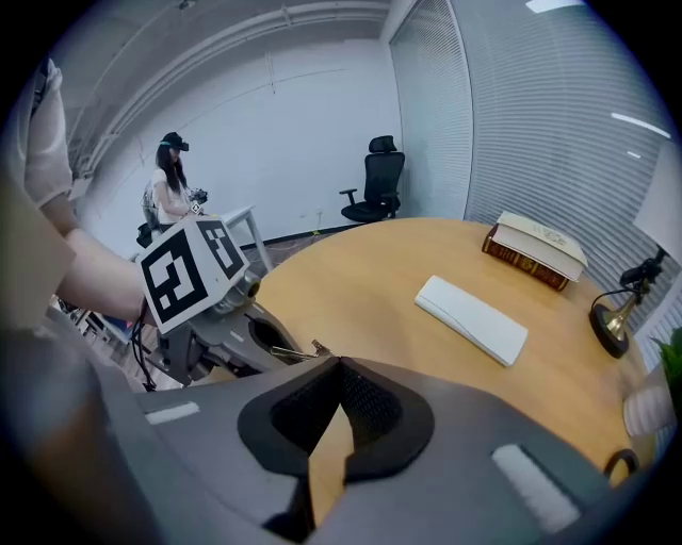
> The office chair at (375, 193) and point (324, 286): which is further from the camera?
The office chair at (375, 193).
> Point (442, 365) and point (318, 210): which is further from the camera?
Point (318, 210).
> Point (255, 210) and point (264, 257): which is further from the camera?
Point (255, 210).
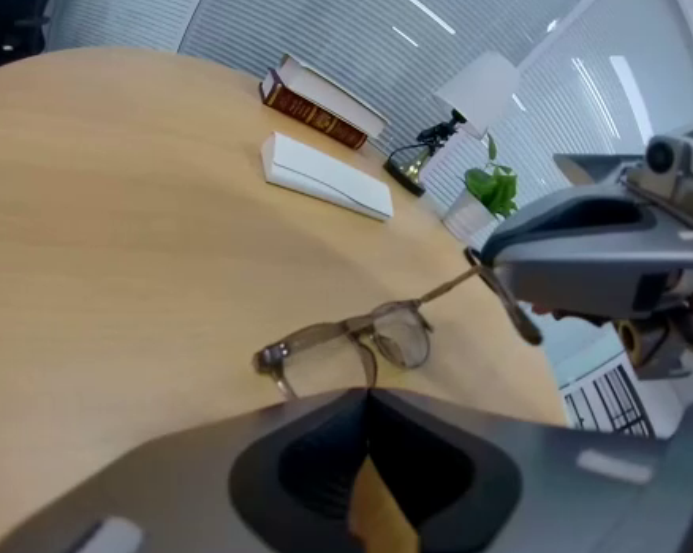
> Point (364, 201) and point (575, 296): which is further from the camera?
Point (364, 201).
> Point (333, 245) and point (154, 179): which is further from the camera?
Point (333, 245).
> Point (147, 343) and point (249, 258): which is further from the camera?
Point (249, 258).
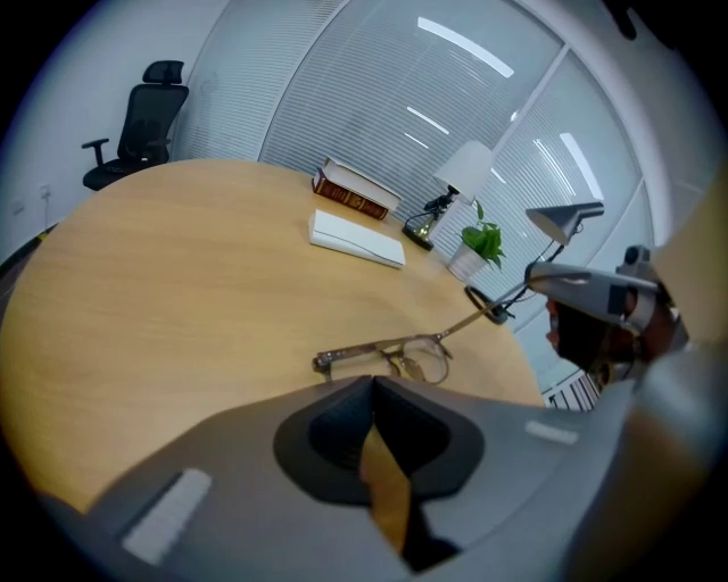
> Point (249, 260) and point (465, 399): which is further from the camera?
Point (249, 260).
> Point (423, 299) and point (263, 235): which is further from the camera?
Point (423, 299).
> Point (443, 155) and point (345, 299): which is further from the camera?
Point (443, 155).
